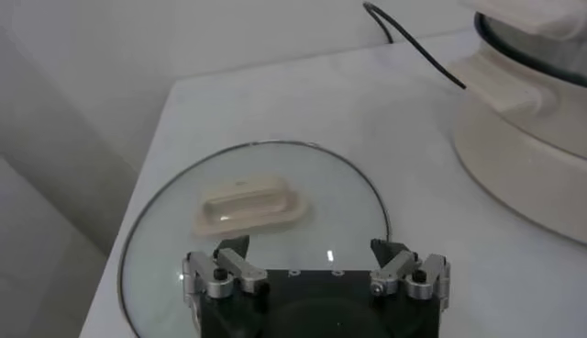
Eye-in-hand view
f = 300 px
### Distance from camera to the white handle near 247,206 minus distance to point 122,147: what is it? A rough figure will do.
-36 cm

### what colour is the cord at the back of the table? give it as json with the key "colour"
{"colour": "black"}

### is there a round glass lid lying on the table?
yes, there is

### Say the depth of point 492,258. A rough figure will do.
26 cm

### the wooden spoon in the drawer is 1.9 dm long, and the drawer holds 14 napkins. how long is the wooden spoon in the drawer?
1.9 dm

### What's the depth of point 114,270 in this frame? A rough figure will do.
30 cm

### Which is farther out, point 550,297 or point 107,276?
point 107,276

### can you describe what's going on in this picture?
a robot gripper is over a white table with a round, metal-rimmed glass lid lying on it, its handle facing up. on the right there's part of a cream-coloured appliance that looks like a cooking pot, with a black cord behind it. plain, pale walls surround the table.

